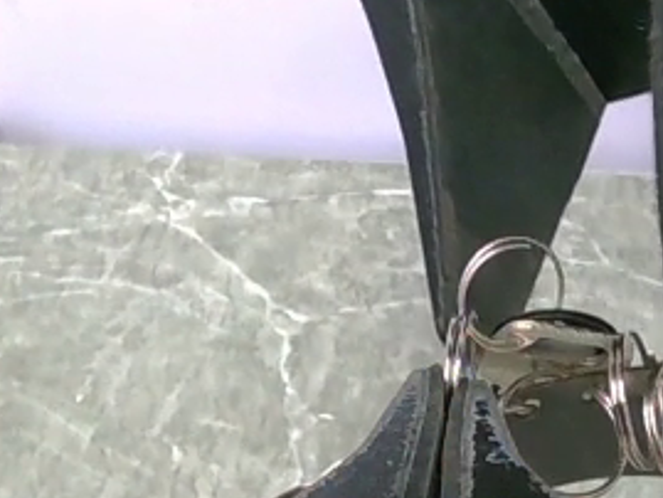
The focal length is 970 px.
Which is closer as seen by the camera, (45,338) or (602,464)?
(602,464)

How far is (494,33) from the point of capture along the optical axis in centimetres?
18.3

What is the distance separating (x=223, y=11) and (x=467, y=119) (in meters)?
0.633

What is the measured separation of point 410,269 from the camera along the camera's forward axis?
65.1 centimetres

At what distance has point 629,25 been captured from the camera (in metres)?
0.188

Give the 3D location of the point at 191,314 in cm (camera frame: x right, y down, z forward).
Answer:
(-8.9, 4.3, 65.0)

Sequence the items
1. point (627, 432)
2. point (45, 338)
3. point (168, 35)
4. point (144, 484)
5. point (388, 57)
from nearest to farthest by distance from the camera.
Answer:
point (627, 432), point (388, 57), point (144, 484), point (45, 338), point (168, 35)

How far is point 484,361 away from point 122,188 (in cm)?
65.8

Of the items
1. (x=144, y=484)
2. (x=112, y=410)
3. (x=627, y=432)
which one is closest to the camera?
(x=627, y=432)

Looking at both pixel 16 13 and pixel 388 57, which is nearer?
pixel 388 57

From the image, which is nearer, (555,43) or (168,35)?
(555,43)

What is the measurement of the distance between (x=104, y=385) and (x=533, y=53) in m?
0.473

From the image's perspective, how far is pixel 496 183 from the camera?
0.179 meters

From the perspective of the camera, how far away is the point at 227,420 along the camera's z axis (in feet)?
1.870

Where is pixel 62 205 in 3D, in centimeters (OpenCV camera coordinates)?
(-20.0, -3.2, 77.6)

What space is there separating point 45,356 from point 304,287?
0.546 ft

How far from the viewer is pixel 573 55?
196mm

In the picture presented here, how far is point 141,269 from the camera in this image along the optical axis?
69.8 centimetres

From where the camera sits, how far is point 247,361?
60.7cm

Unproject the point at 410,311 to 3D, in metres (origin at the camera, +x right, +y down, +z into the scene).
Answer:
(0.051, 0.040, 0.617)

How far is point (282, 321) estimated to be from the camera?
0.631m

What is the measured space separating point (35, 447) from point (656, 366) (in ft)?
1.609

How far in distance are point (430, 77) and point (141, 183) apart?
0.632m
